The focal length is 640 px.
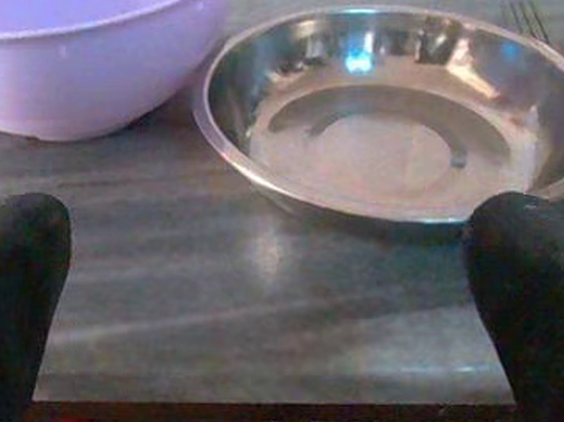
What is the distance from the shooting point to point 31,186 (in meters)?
0.221

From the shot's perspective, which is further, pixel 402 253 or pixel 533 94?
pixel 533 94

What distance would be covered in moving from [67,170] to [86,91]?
41 millimetres

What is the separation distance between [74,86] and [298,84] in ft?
0.306

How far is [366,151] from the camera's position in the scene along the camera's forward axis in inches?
9.32

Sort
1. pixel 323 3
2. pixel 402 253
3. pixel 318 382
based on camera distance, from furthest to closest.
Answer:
pixel 323 3, pixel 402 253, pixel 318 382

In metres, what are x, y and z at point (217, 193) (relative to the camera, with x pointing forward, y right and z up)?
(0.218, -0.023, 0.006)

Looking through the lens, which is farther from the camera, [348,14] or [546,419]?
[348,14]

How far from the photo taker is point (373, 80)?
0.852 ft

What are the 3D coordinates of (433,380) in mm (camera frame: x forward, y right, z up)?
(173, 40, -45)

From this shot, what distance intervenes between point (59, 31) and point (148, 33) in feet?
0.089

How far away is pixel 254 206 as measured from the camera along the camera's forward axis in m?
0.214

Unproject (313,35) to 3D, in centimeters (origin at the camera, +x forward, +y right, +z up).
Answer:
(25.8, 1.3, 7.1)

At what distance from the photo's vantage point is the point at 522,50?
0.245 meters

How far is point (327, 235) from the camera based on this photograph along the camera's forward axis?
20.5 centimetres

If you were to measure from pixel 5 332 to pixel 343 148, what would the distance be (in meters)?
0.177

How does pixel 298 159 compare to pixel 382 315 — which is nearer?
pixel 382 315

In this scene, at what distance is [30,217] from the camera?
87 millimetres

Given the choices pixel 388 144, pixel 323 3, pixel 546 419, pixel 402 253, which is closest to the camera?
pixel 546 419

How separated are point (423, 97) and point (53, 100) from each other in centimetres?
14.1

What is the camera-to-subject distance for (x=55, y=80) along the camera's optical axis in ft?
0.618

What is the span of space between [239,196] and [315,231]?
0.030m

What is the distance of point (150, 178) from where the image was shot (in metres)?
0.224
